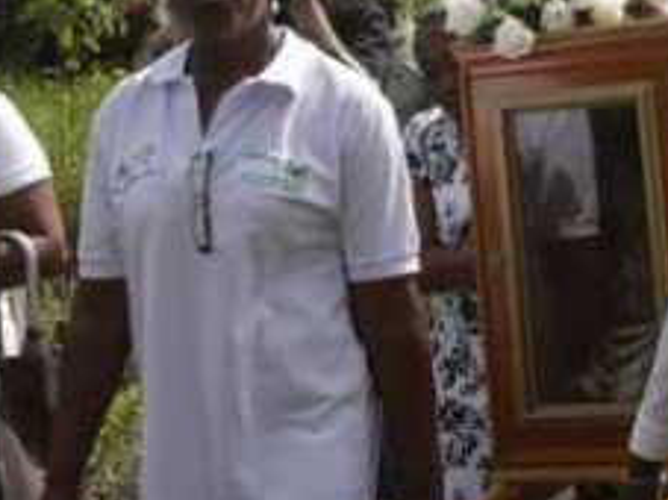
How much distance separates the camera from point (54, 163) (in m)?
9.83

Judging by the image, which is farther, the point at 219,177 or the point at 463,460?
the point at 463,460

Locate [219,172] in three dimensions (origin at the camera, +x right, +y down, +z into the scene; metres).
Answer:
(-0.17, -0.11, 2.54)

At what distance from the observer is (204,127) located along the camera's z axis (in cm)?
261

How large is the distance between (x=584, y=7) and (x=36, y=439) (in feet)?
4.47

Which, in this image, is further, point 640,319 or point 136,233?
point 640,319

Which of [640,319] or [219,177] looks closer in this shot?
[219,177]

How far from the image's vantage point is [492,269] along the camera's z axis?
3.56 m

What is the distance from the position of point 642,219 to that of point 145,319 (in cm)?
125

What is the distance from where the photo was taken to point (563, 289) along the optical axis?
11.6ft

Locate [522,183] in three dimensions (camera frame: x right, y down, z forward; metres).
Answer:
(0.39, -0.14, 3.53)

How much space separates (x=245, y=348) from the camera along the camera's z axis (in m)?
2.53

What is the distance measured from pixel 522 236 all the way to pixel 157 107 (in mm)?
1110

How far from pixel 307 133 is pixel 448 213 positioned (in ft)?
4.00

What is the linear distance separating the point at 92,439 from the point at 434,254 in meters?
1.11

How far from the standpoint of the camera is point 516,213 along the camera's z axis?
3536 millimetres

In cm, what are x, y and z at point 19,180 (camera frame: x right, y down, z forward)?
(-59, -13, 333)

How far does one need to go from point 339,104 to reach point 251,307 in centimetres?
33

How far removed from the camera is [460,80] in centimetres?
359

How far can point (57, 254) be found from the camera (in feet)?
11.0

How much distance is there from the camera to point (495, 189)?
3538 millimetres
